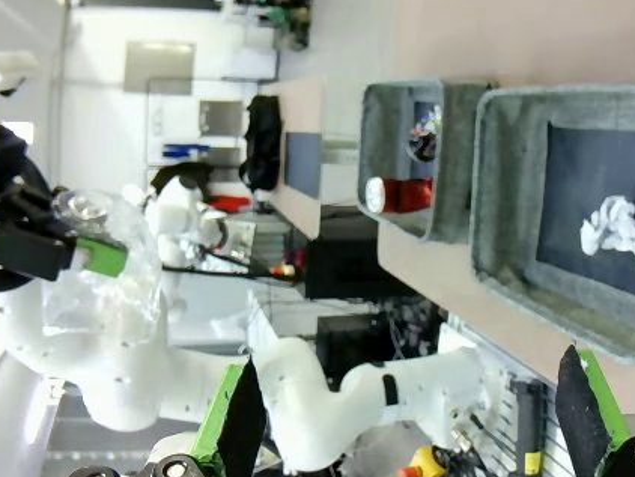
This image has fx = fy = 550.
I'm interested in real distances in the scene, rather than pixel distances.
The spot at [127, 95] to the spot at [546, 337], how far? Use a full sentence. distance from the spot at [127, 95] to the spot at [546, 337] is roughly 5.926m
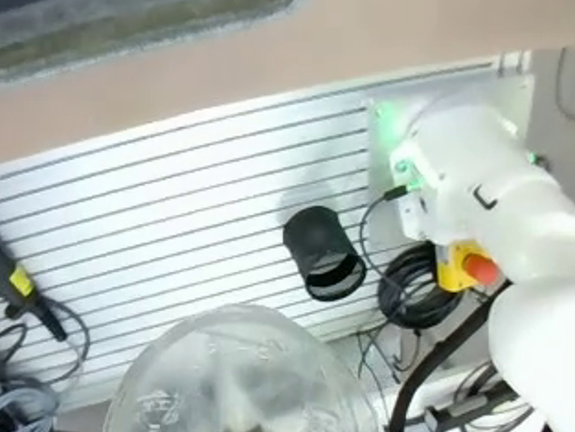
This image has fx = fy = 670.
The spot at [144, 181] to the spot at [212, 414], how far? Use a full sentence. distance from the spot at [144, 181] to the spot at [212, 414] is roughly 0.693m
